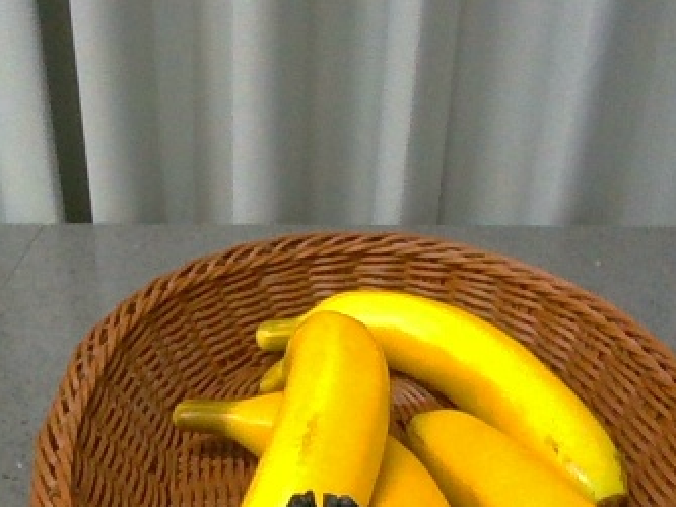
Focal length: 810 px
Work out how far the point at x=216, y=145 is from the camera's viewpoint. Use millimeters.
652 mm
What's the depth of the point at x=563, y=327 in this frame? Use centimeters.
40.6 cm
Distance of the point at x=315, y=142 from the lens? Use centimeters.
67.1 cm
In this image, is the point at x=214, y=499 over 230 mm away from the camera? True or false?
true
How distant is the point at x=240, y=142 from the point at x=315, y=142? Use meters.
0.067 m
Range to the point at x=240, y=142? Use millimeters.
634 mm
